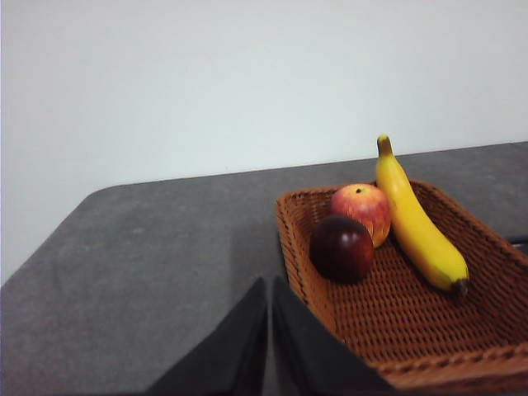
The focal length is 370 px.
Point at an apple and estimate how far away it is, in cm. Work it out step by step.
Pixel: (363, 210)
Edge pixels: (340, 188), (389, 228)
Size in the image = sqrt((389 - 340)**2 + (228 - 188)**2) = 63 px
Physical size ~ 6.9 cm
Distance = focal length * physical size / size in the image = 370 * 6.9 / 63 = 40.5 cm
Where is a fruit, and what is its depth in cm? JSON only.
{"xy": [341, 247], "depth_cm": 35.1}
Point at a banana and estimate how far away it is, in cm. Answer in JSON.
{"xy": [417, 223], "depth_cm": 39.0}
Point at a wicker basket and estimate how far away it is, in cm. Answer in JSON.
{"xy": [396, 329], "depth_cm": 31.4}
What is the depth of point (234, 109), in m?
0.68
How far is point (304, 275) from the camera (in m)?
0.31
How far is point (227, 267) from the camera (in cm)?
43.3
